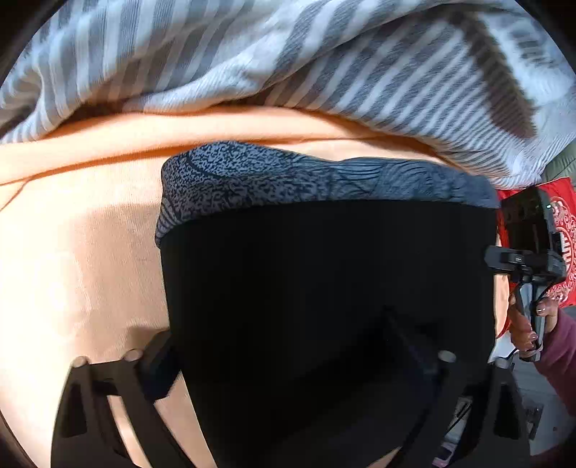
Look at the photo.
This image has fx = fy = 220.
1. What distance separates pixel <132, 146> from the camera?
about 8.8 cm
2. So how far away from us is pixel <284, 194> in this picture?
about 10.3 cm
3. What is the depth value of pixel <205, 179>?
about 9.4 cm
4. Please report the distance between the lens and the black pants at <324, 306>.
about 9.8 cm
